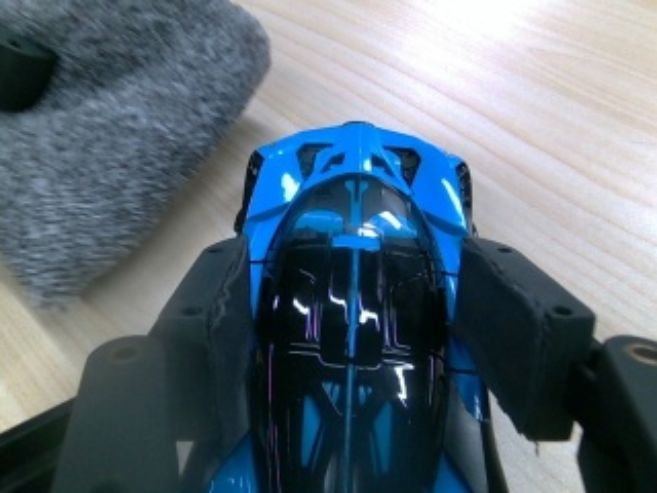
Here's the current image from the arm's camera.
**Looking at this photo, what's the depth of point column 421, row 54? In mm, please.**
200

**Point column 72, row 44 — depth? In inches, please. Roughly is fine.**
5

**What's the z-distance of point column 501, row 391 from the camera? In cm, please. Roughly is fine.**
8

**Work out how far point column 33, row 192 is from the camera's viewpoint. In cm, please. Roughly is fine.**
13

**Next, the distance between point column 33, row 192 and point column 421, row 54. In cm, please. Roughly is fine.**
16

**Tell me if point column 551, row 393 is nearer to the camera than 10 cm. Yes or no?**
Yes

